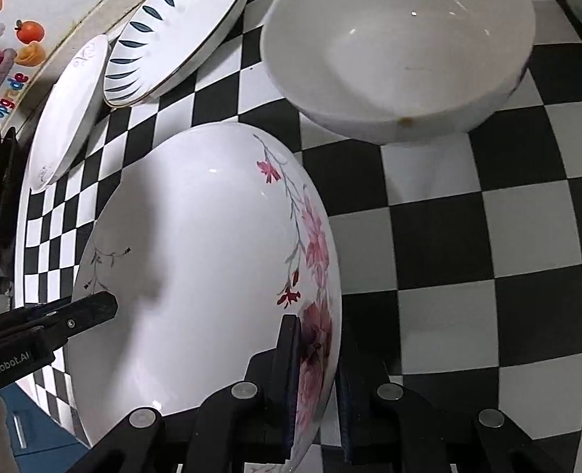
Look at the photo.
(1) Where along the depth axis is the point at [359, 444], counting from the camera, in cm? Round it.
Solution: ~6 cm
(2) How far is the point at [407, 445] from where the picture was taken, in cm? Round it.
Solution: ~6 cm
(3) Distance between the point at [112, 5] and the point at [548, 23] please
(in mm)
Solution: ~499 mm
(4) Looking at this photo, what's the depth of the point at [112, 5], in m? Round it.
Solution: ~0.33 m
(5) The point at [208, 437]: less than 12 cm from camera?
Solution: yep
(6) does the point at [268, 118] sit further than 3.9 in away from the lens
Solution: yep
